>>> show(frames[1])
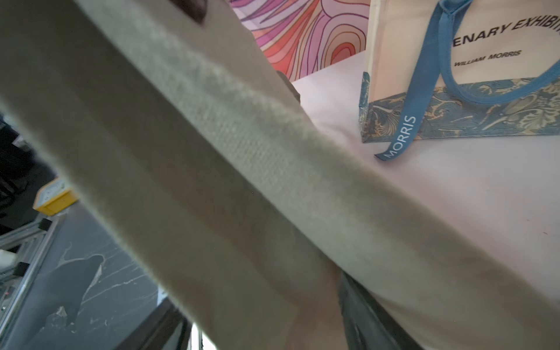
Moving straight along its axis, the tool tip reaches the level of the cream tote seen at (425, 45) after 28.9 cm.
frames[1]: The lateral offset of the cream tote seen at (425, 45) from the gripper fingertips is 23.3 cm right.
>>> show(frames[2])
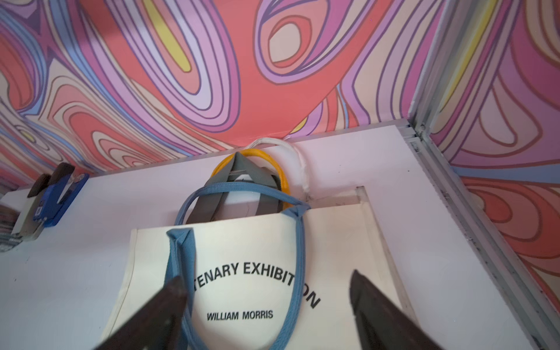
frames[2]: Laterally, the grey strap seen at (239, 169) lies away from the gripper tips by 6.5 cm left.
